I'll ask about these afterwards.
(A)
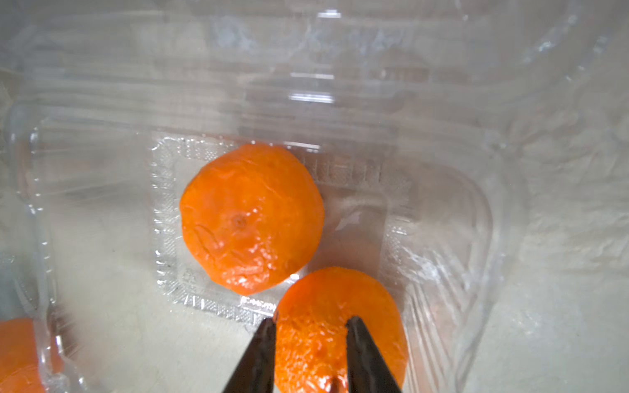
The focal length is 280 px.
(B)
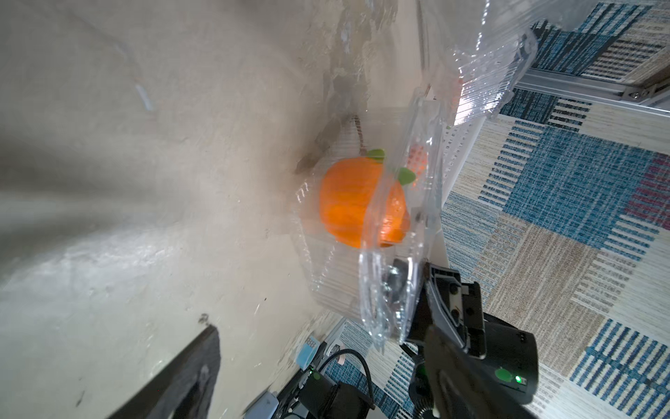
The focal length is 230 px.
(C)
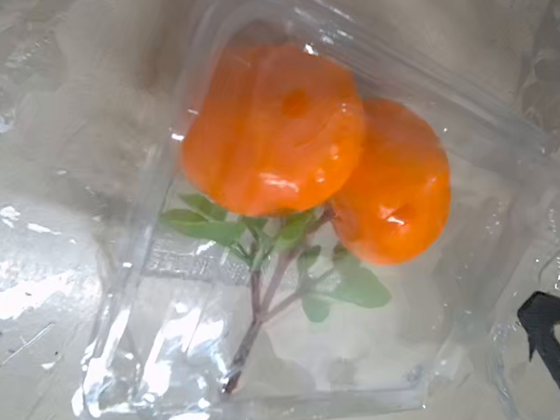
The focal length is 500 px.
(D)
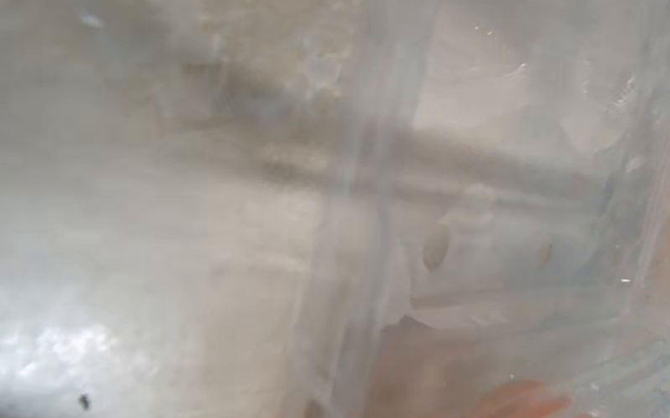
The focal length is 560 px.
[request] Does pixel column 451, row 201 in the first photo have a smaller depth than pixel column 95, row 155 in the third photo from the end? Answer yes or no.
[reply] No
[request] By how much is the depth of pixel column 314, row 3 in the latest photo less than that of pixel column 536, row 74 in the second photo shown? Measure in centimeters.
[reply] 45.7 centimeters
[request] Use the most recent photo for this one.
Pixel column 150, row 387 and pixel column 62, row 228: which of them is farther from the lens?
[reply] Pixel column 150, row 387
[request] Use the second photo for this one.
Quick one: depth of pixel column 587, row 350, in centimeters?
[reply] 51.8 centimeters
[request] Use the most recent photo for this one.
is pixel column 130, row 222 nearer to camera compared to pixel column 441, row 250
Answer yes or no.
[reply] Yes
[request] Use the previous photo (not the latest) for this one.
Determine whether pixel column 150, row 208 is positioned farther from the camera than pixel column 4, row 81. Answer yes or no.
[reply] Yes
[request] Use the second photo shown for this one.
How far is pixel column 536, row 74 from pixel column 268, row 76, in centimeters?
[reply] 70.1 centimeters
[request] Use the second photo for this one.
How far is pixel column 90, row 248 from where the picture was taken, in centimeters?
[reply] 8.6 centimeters
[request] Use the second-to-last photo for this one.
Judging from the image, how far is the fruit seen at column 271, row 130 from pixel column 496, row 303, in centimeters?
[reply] 28.2 centimeters
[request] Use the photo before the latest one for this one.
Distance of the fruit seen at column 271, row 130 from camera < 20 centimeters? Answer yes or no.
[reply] Yes
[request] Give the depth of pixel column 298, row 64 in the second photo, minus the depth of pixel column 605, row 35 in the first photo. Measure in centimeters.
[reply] 3.6 centimeters
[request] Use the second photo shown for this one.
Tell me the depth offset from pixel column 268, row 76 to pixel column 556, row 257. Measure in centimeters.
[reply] 42.0 centimeters
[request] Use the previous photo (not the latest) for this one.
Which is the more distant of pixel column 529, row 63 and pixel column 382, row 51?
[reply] Pixel column 529, row 63
